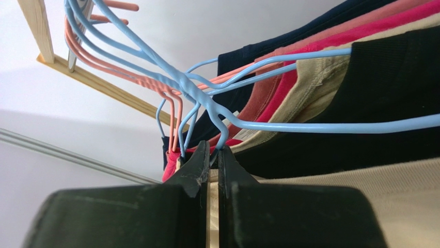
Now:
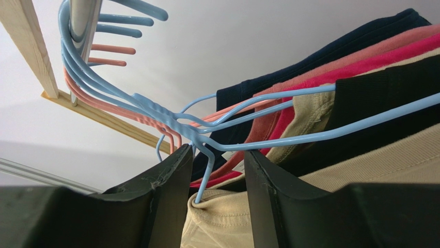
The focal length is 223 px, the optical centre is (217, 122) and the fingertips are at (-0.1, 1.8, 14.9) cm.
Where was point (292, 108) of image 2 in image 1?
[295, 71]
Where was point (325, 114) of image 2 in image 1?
[327, 78]
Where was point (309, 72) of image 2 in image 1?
[312, 36]
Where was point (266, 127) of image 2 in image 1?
[266, 93]
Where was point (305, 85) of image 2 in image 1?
[307, 49]
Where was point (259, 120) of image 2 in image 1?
[259, 85]
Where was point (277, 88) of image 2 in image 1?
[278, 52]
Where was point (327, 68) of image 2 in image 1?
[329, 33]
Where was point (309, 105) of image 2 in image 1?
[311, 68]
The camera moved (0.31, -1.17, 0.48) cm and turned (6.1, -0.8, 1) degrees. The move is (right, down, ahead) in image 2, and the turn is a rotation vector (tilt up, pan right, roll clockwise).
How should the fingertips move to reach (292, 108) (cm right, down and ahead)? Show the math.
Same point in image 1: (295, 71)
Lens distortion: small
With the camera's turn undone = (295, 71) rotated by (-6.1, 0.8, -1) degrees = (296, 94)
Shift in y = 94 - 108 = -14 px
Pixels from centre = 94 - 122 = -28 px
Depth = (focal length · move down - pixels from centre · move ahead) / shift = (223 · (-1.17) - (-28) · 0.48) / (-14) = (-260.91 - (-13.44)) / (-14) = -247.47 / (-14) = 17.7 cm
Right of the camera = (x - centre x) · depth / focal length = (292 - 217) · 17.7 / 223 = 6.0 cm
Down from the camera = (y - centre y) · depth / focal length = (108 - 122) · 17.7 / 223 = -1.1 cm
From the fingertips = (right, down, depth) - fingertips = (6.0, -1.1, 17.7) - (-0.1, 1.8, 14.9) = (6.1, -2.9, 2.8) cm
Would closing now pinch that exact spot? no
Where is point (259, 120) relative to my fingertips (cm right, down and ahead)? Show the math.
Same point in image 1: (259, 85)
Lens distortion: small
With the camera's turn undone = (259, 85) rotated by (-6.1, 0.8, -1) degrees = (261, 108)
Shift in y = 108 - 120 = -12 px
Pixels from centre = 108 - 122 = -14 px
Depth = (focal length · move down - pixels from centre · move ahead) / shift = (223 · (-1.17) - (-14) · 0.48) / (-12) = (-260.91 - (-6.72)) / (-12) = -254.19 / (-12) = 21.2 cm
Right of the camera = (x - centre x) · depth / focal length = (259 - 217) · 21.2 / 223 = 4.0 cm
Down from the camera = (y - centre y) · depth / focal length = (120 - 122) · 21.2 / 223 = -0.2 cm
From the fingertips = (right, down, depth) - fingertips = (4.0, -0.2, 21.2) - (-0.1, 1.8, 14.9) = (4.1, -2.0, 6.3) cm
Would closing now pinch that exact spot? no
